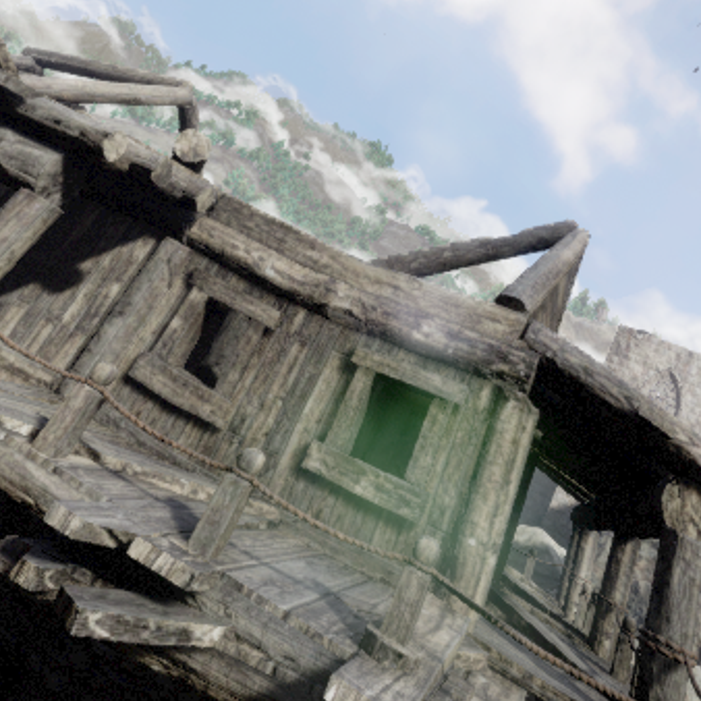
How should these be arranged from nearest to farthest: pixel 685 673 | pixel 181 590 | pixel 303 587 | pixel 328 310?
pixel 181 590 → pixel 303 587 → pixel 685 673 → pixel 328 310

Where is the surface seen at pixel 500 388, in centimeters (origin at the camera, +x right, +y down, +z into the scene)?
(165, 38, 721)

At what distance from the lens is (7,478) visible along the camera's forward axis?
18.3 ft

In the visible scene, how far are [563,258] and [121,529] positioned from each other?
7079mm

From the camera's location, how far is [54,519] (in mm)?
4786

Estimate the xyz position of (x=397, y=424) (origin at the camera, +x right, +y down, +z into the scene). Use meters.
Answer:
(1.03, 1.41, 14.08)

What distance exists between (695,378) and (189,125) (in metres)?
26.2

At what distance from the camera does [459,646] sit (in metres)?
6.02

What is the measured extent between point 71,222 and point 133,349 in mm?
2099

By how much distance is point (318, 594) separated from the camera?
5648mm

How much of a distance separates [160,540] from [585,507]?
10972mm

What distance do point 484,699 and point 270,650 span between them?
1.92 m

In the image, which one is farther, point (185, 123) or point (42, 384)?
point (185, 123)

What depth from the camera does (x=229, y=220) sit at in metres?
8.67

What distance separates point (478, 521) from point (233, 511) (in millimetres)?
2694

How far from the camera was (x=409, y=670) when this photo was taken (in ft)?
15.7

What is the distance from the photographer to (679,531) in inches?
256

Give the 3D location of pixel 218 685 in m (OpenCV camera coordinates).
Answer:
(-0.78, 2.05, 4.81)

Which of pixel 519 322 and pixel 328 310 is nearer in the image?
pixel 519 322

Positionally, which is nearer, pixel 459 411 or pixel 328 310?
pixel 459 411

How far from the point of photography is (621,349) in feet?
105

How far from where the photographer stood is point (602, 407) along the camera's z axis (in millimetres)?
7031

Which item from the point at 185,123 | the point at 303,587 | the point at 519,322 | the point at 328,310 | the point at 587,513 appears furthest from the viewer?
the point at 185,123
